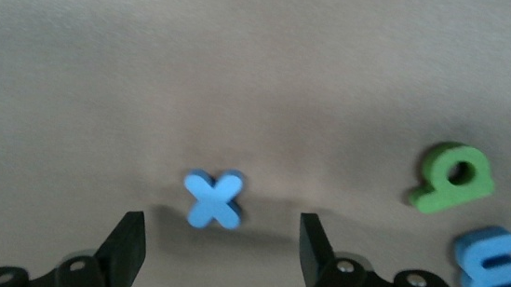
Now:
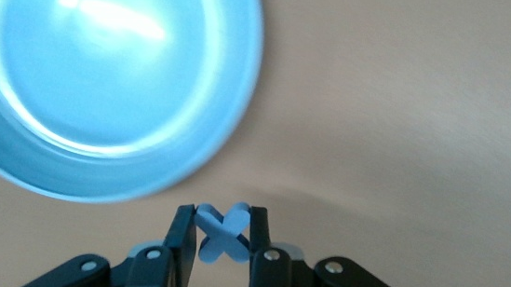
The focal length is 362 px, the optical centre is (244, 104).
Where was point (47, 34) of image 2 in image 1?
out of view
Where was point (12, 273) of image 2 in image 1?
out of view
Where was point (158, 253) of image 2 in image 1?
on the gripper
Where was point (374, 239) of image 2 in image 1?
out of view
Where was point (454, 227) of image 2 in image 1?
out of view
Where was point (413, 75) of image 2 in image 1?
out of view
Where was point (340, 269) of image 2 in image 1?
on the gripper
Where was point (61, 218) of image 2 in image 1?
out of view
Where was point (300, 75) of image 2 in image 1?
out of view
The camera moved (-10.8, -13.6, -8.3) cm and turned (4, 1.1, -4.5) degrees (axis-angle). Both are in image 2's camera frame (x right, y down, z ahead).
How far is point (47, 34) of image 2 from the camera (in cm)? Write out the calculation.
Same point in image 1: out of view, so can't triangulate
Depth by eye: about 21.9 cm
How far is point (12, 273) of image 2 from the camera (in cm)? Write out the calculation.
Same point in image 1: out of view, so can't triangulate
Depth by eye: about 24.0 cm
